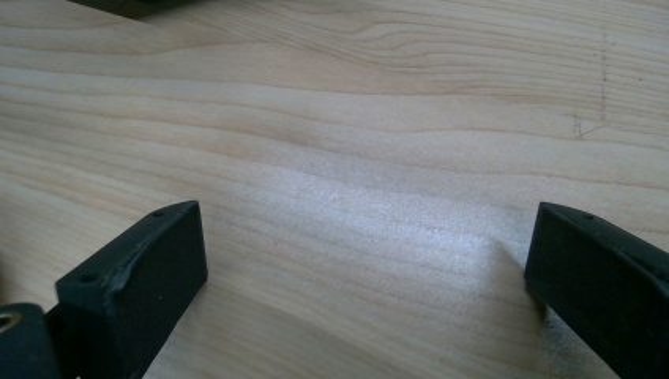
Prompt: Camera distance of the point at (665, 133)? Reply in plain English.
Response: Looking through the camera, the point at (665, 133) is about 13.6 cm away.

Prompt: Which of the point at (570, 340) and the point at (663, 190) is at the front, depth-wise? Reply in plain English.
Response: Of the point at (570, 340) and the point at (663, 190), the shallower in depth is the point at (570, 340).

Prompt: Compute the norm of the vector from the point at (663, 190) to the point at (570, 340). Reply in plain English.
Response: The distance from the point at (663, 190) to the point at (570, 340) is 7.5 cm.

